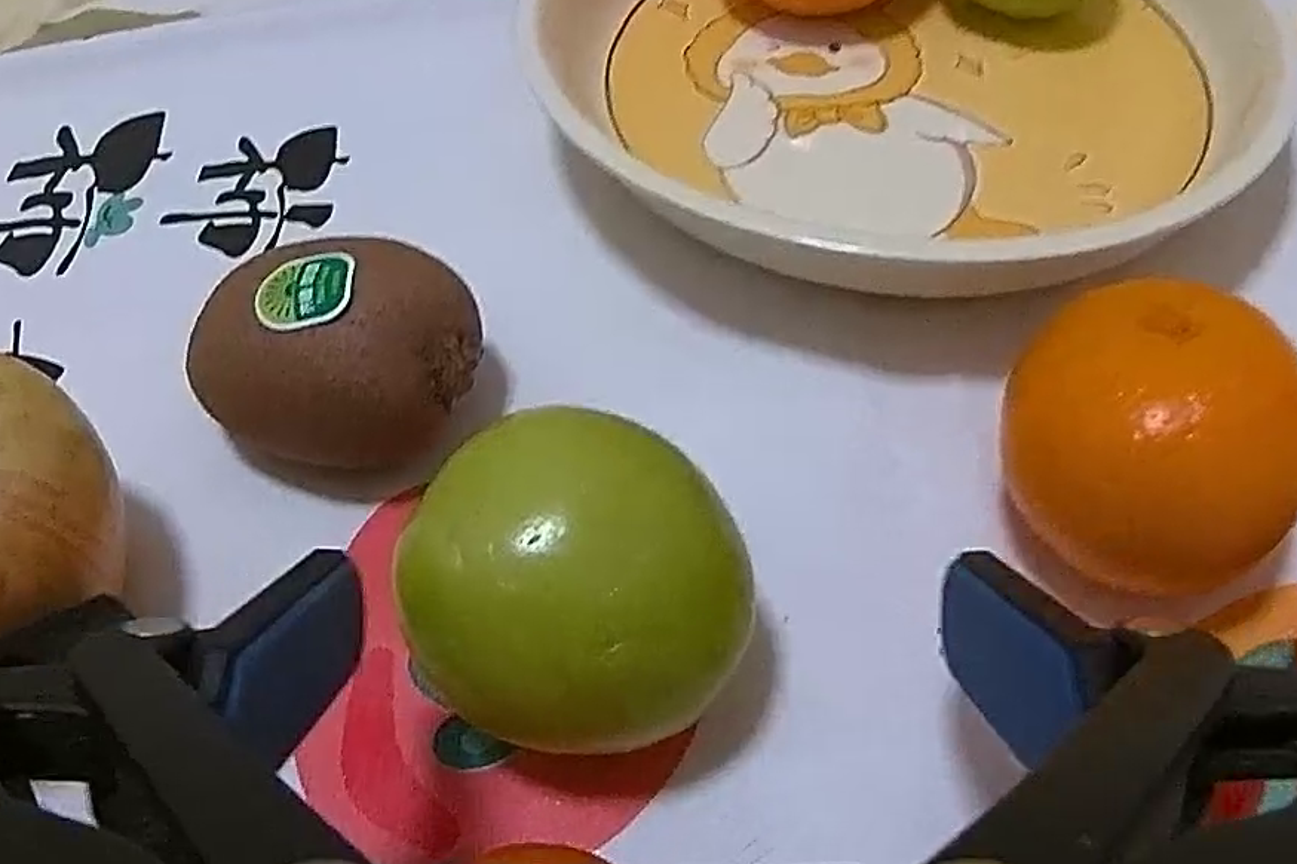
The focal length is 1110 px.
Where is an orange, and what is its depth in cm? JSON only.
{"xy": [1159, 420], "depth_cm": 16.4}
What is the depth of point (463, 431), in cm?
23.2
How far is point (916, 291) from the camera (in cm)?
21.6
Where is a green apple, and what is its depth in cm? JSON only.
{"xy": [573, 569], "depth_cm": 15.6}
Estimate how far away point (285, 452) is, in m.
0.214
